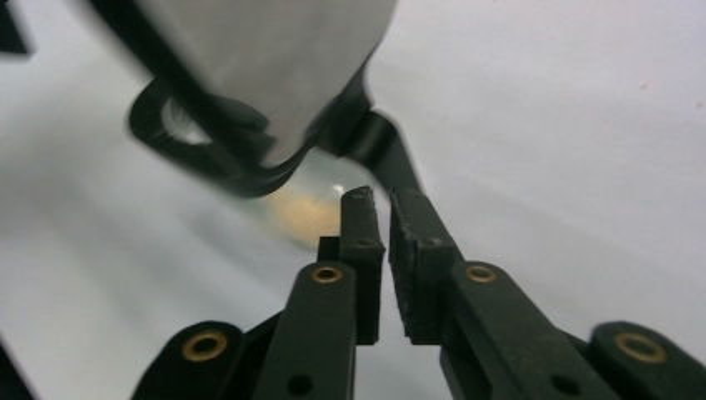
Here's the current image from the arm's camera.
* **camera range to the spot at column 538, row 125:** 7 inches
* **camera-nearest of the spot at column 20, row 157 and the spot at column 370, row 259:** the spot at column 370, row 259
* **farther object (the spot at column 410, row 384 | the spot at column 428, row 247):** the spot at column 410, row 384
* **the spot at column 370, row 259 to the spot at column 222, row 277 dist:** 6 inches
